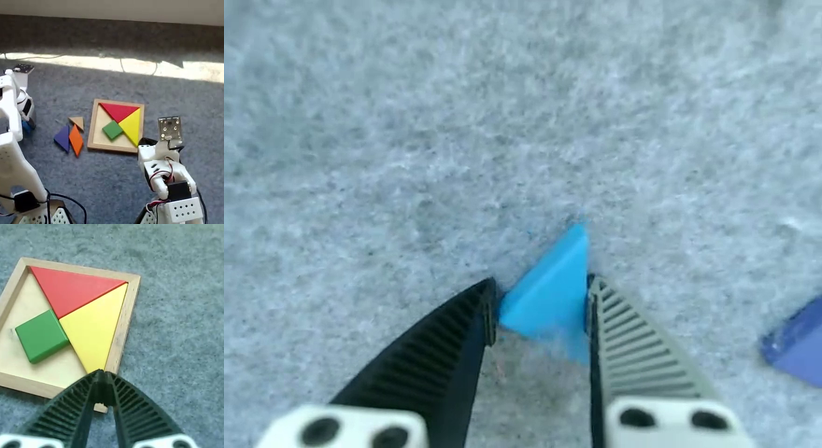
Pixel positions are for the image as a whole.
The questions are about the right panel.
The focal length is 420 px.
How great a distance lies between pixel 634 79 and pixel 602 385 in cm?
8.4

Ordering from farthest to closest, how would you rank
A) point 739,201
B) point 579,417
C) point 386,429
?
1. point 579,417
2. point 739,201
3. point 386,429

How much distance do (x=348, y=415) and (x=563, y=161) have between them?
9.0 cm

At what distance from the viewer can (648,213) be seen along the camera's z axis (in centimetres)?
14.0

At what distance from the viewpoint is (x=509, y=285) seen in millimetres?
155

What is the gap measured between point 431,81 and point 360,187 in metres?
0.04

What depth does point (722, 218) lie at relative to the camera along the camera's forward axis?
0.14 metres

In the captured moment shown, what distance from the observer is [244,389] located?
0.18m

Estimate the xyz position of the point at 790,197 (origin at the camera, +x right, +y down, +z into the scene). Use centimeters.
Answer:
(8.6, -0.8, 13.7)

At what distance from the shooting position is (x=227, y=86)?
123mm

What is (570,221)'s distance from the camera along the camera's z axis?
0.467 feet

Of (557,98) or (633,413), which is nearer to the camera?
(633,413)

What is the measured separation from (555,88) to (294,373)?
156 mm

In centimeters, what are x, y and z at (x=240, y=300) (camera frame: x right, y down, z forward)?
(-10.6, 2.9, 15.9)

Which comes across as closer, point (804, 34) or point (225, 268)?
point (804, 34)

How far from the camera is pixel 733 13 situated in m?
0.11

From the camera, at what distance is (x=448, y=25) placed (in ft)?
0.38
